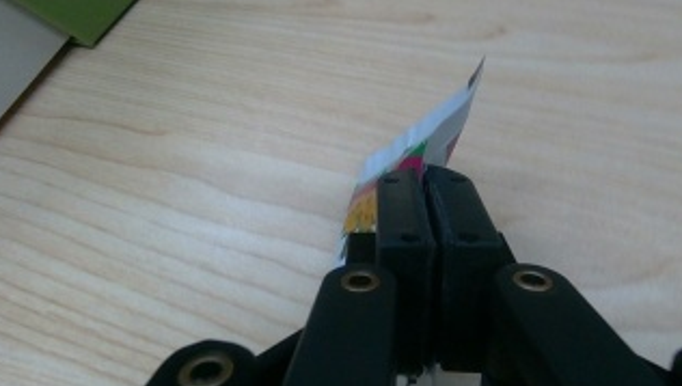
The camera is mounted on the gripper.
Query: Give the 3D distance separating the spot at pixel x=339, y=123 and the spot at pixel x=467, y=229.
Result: 108 millimeters.
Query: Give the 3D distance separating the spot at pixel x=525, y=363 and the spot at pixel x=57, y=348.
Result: 139 millimeters.
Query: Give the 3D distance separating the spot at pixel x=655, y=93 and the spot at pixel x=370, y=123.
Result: 117 millimeters.
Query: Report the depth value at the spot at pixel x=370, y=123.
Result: 183 millimeters.
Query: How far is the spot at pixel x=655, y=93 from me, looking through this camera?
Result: 182 millimeters.
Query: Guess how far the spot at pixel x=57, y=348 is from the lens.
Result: 145 millimeters.
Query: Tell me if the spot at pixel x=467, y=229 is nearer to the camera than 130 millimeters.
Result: Yes.
